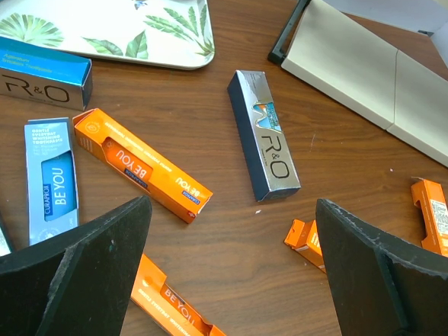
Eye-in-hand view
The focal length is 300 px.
Q1. To set a sponge in the opposite half of the image from the blue box at (x=36, y=73), should the robot put it in the left or right half?
A1. Right

Q2. Mirror this picture across its vertical midline: is the orange box at (x=99, y=133) now right or left of centre?
A2. Right

Q3. If the photo were flipped vertically, which side would the blue box at (x=36, y=73) be on, right or left?
A3. Left

